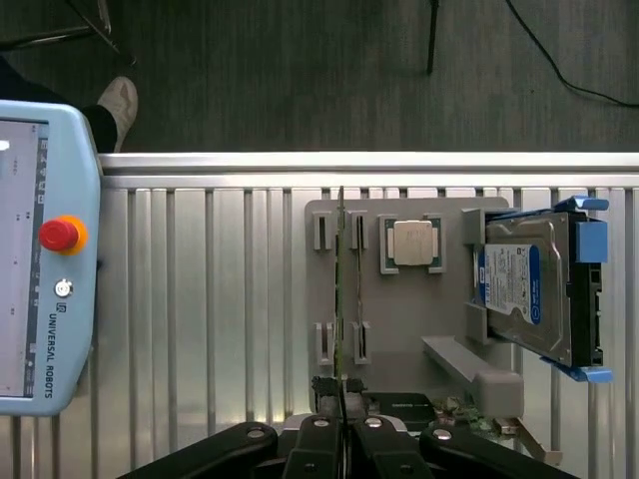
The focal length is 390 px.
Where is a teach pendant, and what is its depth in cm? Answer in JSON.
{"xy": [45, 259], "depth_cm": 36.5}
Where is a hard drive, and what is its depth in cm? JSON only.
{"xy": [529, 289], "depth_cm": 29.4}
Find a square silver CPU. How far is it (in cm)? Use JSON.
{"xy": [414, 242], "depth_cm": 38.4}
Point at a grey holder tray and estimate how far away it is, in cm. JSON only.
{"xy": [399, 319], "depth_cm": 39.7}
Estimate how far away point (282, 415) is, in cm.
40.0
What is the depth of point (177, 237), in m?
0.399
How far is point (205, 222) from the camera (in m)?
0.400
